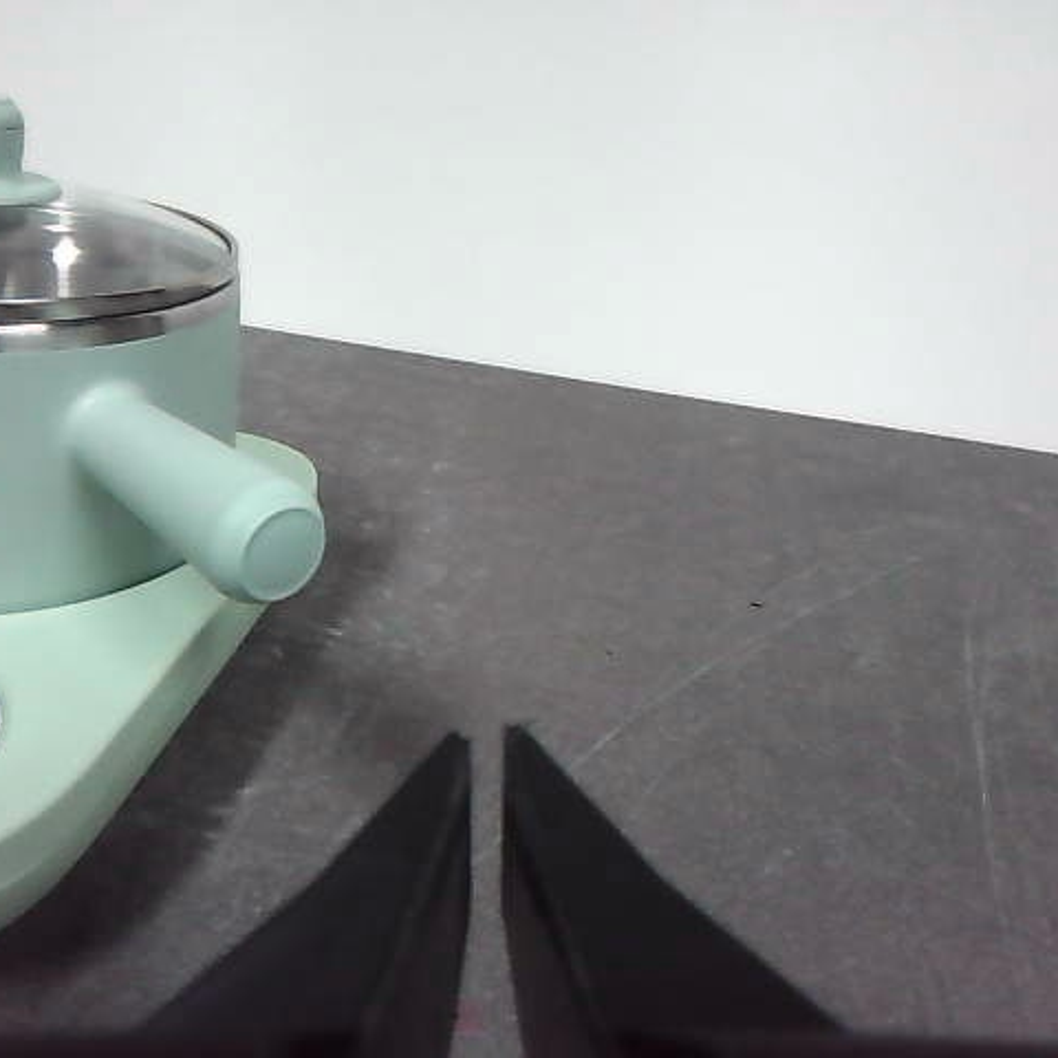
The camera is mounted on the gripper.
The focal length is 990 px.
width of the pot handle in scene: 3 centimeters
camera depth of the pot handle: 24 centimeters
